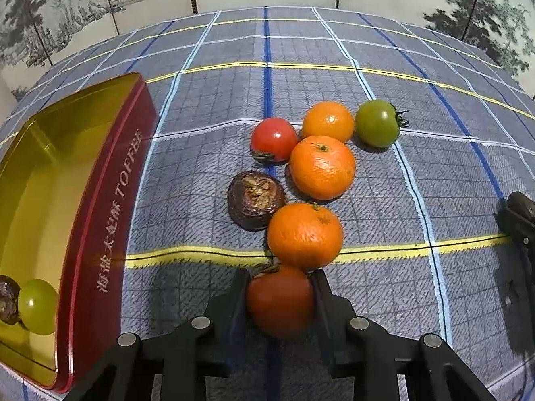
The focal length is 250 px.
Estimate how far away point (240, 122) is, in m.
0.186
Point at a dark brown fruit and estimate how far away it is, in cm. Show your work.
Location: (256, 199)
Edges: (233, 222), (271, 176)
Size in pixels = √((271 - 233)² + (222 - 176)²) = 60 px
Actual size ≈ 3.3 cm
Distance from the camera = focal length · actual size / size in pixels = 250 · 3.3 / 60 = 13.8 cm
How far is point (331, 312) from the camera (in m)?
0.082
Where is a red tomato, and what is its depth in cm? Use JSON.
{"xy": [280, 301], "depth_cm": 9.5}
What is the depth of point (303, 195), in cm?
15.4
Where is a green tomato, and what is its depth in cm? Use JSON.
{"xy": [377, 123], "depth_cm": 15.6}
